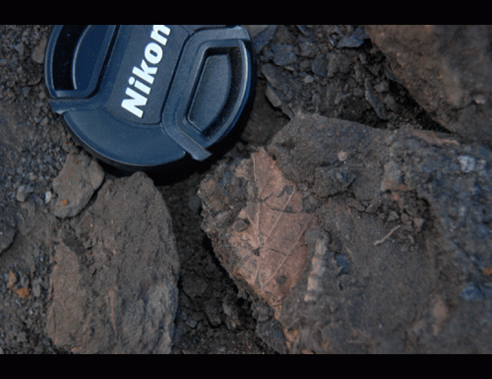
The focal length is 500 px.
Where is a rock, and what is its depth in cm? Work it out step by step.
Position in the image: (116, 274)
Endpoints: (99, 352), (139, 172)
Span in pixels = √((139 - 99)² + (352 - 172)²) = 184 px
Actual span ≈ 4.7 cm
Distance from the camera = focal length × actual span / span in pixels = 500 × 4.7 / 184 = 12.8 cm
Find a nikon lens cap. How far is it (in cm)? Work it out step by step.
Position in the image: (148, 88)
Endpoints: (46, 86), (250, 88)
Span in pixels = √((250 - 46)² + (88 - 86)²) = 204 px
Actual span ≈ 5.8 cm
Distance from the camera = focal length × actual span / span in pixels = 500 × 5.8 / 204 = 14.2 cm
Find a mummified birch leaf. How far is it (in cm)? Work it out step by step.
Position in the image: (271, 233)
Endpoints: (267, 153), (271, 305)
Span in pixels = √((271 - 267)² + (305 - 153)²) = 152 px
Actual span ≈ 3.6 cm
Distance from the camera = focal length × actual span / span in pixels = 500 × 3.6 / 152 = 11.8 cm
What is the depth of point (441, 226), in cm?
11.0
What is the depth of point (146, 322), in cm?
12.4
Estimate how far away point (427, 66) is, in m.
0.124
